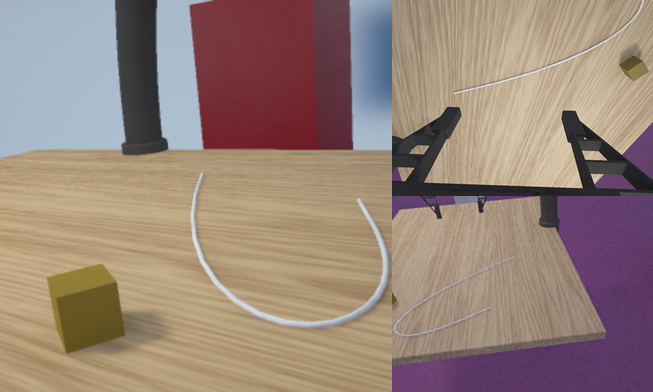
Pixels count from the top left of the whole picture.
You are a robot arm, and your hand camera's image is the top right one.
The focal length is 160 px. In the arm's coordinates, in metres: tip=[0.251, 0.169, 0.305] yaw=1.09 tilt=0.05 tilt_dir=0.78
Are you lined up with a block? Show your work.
Block: pixel (634, 68)
Where the gripper would land: (515, 40)
Offset right in the image: about 0.248 m
Offset up in the image: about -0.045 m
Image right, in the arm's axes = (cos(yaw), sin(yaw)) = (cos(1.09), sin(1.09)) = (0.462, 0.887)
Image up, in the arm's axes = (-sin(yaw), cos(yaw)) = (-0.887, 0.462)
Move = offset right * image right + offset up * image up = 0.248 * (0.462, 0.887) + (-0.045) * (-0.887, 0.462) = (0.154, 0.199) m
Target = tip + move = (0.251, 0.169) + (0.154, 0.199) = (0.405, 0.368) m
Distance to move = sqrt(0.154^2 + 0.199^2) = 0.252 m
Lined up (within 0.02 m)? 0.252 >= 0.02, so no
